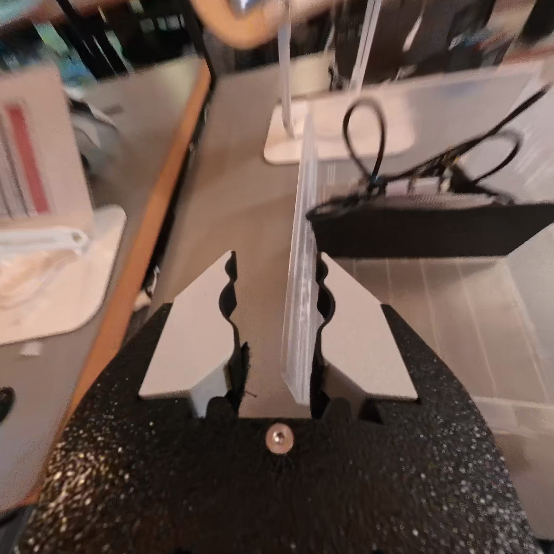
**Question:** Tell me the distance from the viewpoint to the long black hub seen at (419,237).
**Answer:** About 21.8 cm

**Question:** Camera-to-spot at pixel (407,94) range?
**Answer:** About 25.1 cm

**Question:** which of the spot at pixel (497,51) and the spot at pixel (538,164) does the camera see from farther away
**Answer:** The spot at pixel (497,51)

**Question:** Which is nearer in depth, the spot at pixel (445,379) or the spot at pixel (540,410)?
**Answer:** The spot at pixel (445,379)

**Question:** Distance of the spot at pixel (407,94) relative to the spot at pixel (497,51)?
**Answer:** About 23.5 cm

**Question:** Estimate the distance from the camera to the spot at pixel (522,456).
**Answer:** About 16.8 cm

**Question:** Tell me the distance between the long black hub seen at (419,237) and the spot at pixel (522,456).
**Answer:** About 18.0 cm

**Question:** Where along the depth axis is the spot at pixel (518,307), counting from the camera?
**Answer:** About 21.4 cm

